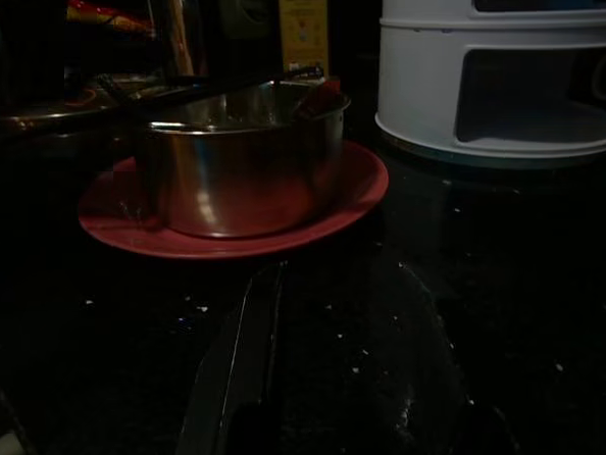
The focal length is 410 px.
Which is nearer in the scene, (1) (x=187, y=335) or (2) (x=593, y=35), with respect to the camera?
(1) (x=187, y=335)

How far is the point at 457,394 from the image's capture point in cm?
6.8

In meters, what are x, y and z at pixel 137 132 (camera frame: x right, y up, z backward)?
(-0.095, 0.055, -0.233)

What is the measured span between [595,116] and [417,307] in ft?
1.391

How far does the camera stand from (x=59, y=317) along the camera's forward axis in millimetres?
205

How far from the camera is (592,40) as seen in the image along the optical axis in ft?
0.975

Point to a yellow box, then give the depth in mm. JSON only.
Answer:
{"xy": [302, 29], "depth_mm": 569}

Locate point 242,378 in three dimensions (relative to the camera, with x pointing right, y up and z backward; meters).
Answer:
(-0.010, -0.025, -0.070)

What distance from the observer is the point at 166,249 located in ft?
0.729

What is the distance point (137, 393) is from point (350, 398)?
8.4 centimetres

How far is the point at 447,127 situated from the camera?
0.350 metres

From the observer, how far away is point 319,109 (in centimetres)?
24.2

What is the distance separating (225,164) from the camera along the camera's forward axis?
224mm

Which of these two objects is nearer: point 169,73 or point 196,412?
point 196,412

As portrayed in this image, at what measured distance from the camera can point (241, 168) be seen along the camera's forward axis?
22.7cm

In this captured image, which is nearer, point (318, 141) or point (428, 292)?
point (428, 292)

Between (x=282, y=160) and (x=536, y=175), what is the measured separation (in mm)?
227
